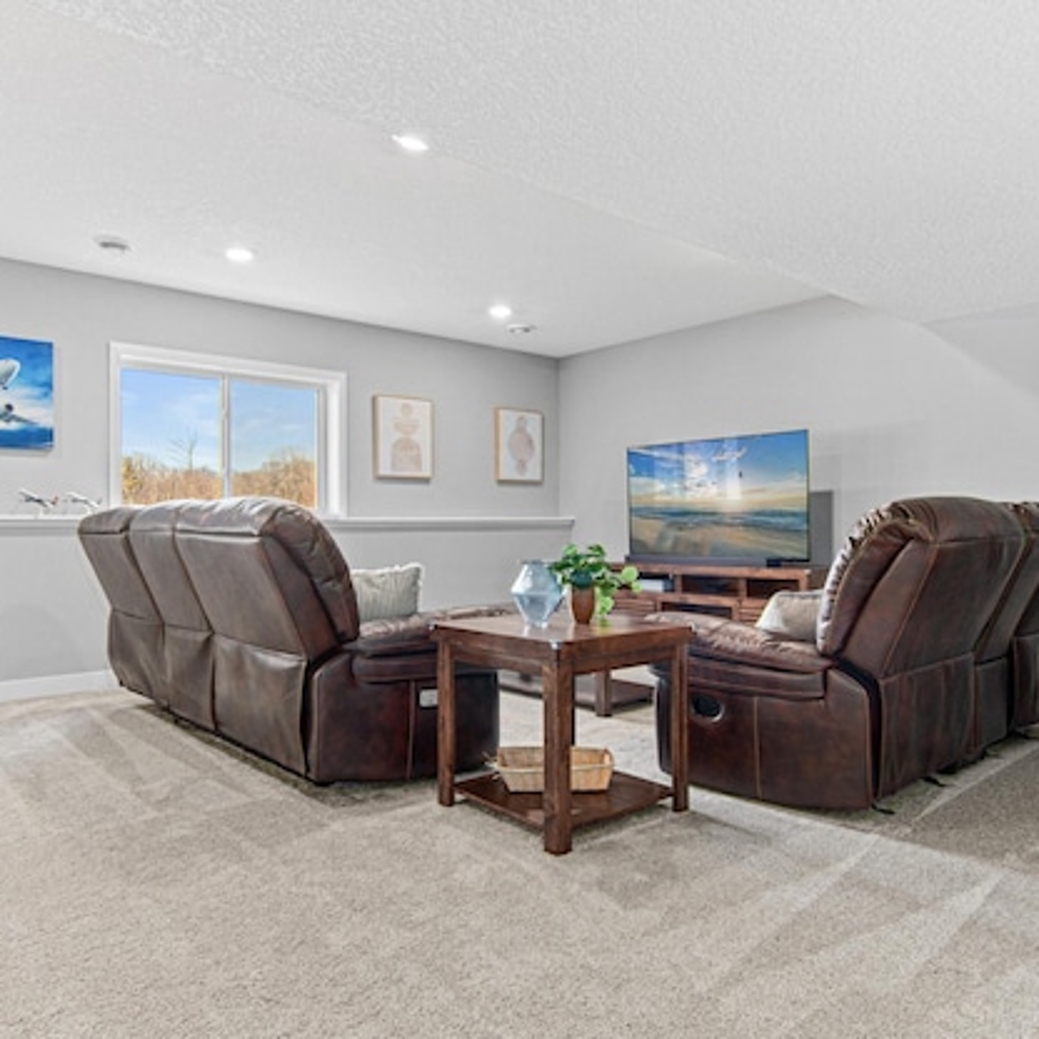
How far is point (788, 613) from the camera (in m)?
2.809
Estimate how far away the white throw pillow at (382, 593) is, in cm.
322.1
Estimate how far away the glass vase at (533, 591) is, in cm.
275.0
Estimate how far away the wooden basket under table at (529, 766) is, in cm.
262.9
